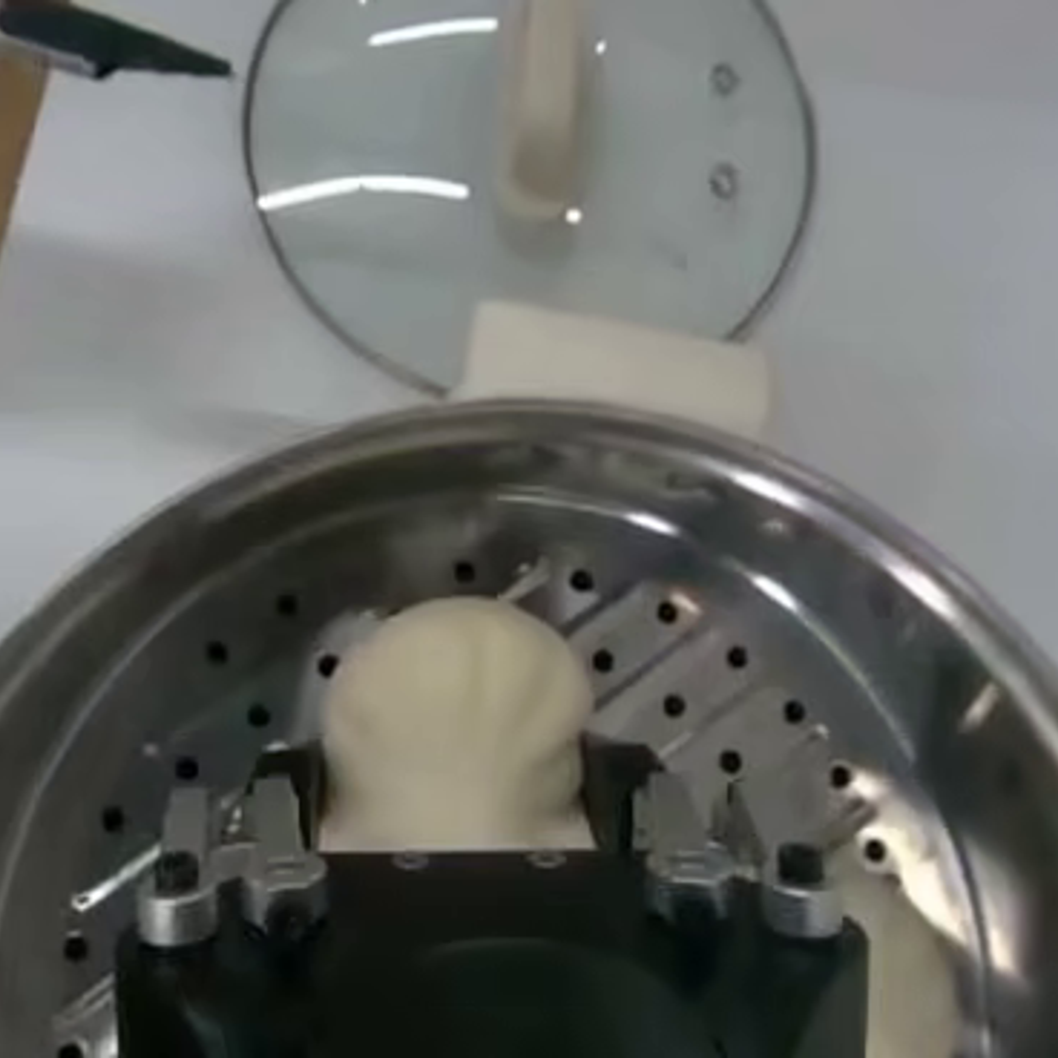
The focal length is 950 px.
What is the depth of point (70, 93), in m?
0.48
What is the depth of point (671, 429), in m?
0.22
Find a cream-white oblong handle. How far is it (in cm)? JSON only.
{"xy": [556, 355], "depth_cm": 25.0}
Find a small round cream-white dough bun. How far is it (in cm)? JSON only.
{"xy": [458, 688], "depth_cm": 22.0}
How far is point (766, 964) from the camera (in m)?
0.14
